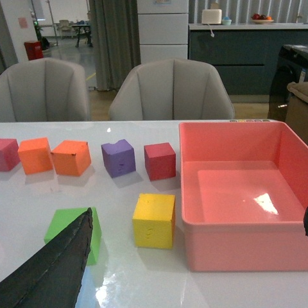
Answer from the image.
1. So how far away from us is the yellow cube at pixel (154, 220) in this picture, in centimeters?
37.5 centimeters.
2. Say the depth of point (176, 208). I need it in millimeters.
489 millimeters.
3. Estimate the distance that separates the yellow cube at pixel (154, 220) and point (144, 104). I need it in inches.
28.5 inches.
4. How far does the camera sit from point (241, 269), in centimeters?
35.8 centimeters.
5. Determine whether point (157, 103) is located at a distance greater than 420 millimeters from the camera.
Yes.
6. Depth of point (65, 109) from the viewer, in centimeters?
106.2 centimeters.
